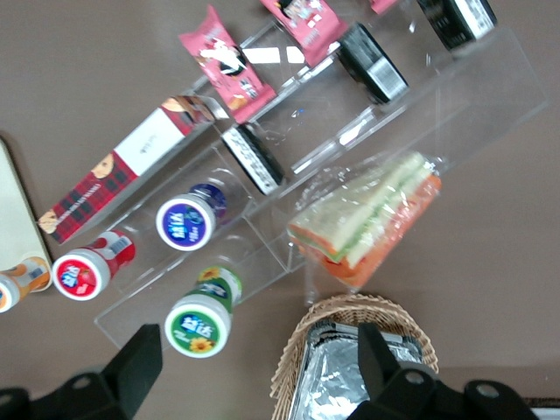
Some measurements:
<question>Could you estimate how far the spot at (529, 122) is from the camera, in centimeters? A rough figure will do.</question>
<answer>44 cm</answer>
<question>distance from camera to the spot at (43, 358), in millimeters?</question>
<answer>607 mm</answer>
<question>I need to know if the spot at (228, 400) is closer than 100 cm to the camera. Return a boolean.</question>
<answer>True</answer>
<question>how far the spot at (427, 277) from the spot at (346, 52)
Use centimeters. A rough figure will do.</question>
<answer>36 cm</answer>
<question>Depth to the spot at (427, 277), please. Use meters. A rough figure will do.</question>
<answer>0.51 m</answer>
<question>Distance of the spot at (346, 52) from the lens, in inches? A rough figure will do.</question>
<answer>12 in</answer>
